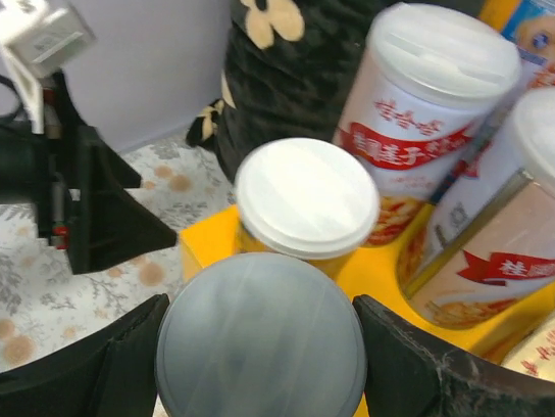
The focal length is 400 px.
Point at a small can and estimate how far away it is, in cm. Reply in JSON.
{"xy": [506, 232], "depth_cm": 16.4}
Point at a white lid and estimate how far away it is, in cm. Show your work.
Pixel: (445, 56)
Edge pixels: (370, 30), (516, 82)
Apparent size = sqrt((516 - 370)**2 + (82 - 30)**2) = 155 px
Actual size ~ 6.5 cm
Distance from the camera = focal length * actual size / apparent size = 400 * 6.5 / 155 = 16.8 cm
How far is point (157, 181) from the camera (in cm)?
70.0
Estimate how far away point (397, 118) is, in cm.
17.5
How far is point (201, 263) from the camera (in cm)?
23.9
